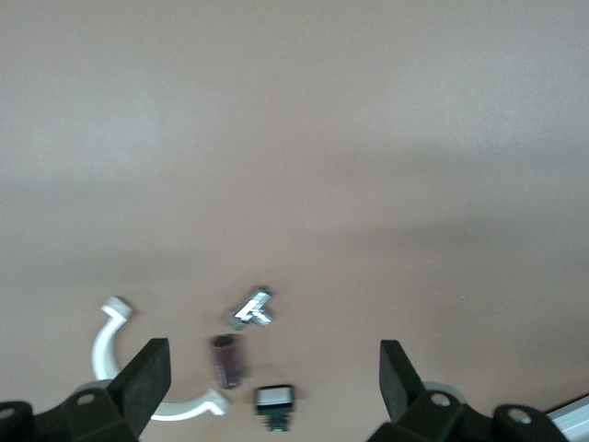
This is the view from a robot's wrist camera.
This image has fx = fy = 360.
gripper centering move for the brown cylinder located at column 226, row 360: Left 0.08m, then down 0.13m.
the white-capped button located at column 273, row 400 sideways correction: Left 0.02m.
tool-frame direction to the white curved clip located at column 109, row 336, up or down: Down.
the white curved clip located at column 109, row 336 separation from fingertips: 0.35m.
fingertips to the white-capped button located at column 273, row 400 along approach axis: 0.27m.
